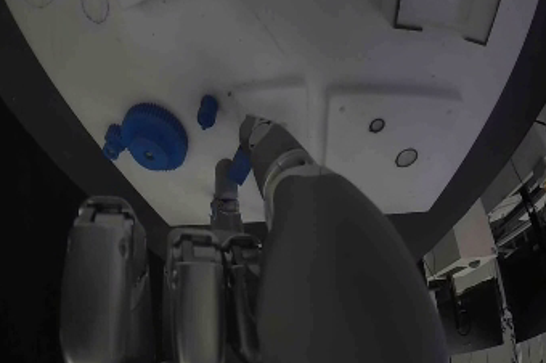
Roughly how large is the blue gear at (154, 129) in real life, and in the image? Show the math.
True span ≈ 4.8 cm
Endpoints: (154, 103), (154, 169)
Span in pixels = 169 − 103 = 66 px
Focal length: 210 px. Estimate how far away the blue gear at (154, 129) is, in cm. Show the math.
Depth = focal length × true span ÷ span in pixels = 210 × 4.8 ÷ 66 = 15.3 cm
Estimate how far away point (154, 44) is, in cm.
11.5
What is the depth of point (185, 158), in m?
0.200
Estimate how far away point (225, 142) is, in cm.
18.5
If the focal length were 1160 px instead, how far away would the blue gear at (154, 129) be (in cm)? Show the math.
Depth = focal length × true span ÷ span in pixels = 1160 × 4.8 ÷ 66 = 84.4 cm
